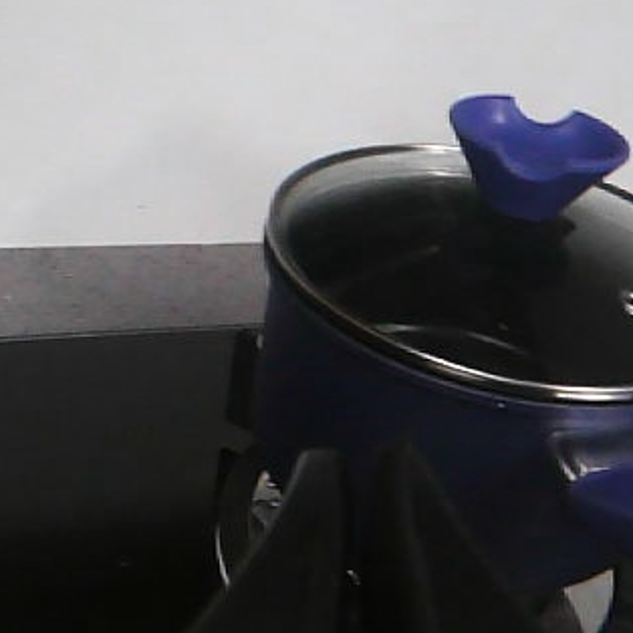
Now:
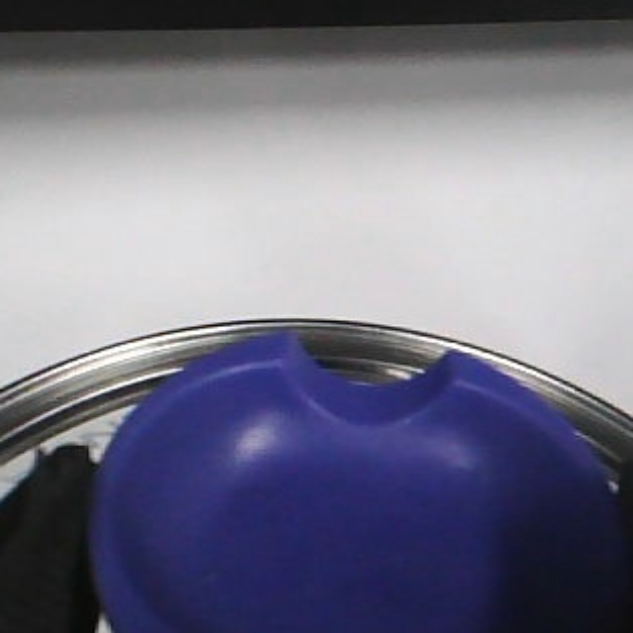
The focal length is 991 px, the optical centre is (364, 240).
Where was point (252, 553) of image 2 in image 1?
moved
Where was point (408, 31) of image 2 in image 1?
out of view
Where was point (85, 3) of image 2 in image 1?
out of view
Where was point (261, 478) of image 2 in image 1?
moved
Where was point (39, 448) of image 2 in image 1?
on the gripper
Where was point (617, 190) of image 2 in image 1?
out of view
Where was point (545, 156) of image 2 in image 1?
out of view
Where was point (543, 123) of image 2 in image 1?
out of view
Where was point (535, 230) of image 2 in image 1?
out of view
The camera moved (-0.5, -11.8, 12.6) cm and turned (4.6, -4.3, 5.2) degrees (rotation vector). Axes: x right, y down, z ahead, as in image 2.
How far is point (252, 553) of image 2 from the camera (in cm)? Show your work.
In image 1: it moved, so can't triangulate
Depth by eye ≈ 11.5 cm
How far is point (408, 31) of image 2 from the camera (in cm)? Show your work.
In image 1: out of view, so can't triangulate
Depth by eye ≈ 39.1 cm
